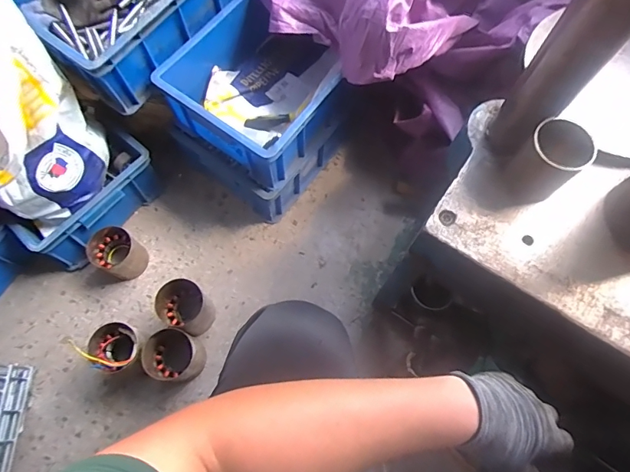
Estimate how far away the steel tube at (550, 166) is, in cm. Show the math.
Opposite edges: (508, 192), (587, 132)
True size: about 12.2 cm
Size in pixels = sqrt((587 - 508)^2 + (192 - 132)^2) = 99 px
Focal length: about 430 px
Distance from the camera = focal length * true size / size in pixels = 430 * 12.2 / 99 = 53.0 cm
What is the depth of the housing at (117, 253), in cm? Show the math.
Opposite edges: (94, 234), (140, 275)
True size: about 14.0 cm
Size in pixels = sqrt((140 - 94)^2 + (275 - 234)^2) = 62 px
Distance from the camera = focal length * true size / size in pixels = 430 * 14.0 / 62 = 97.1 cm
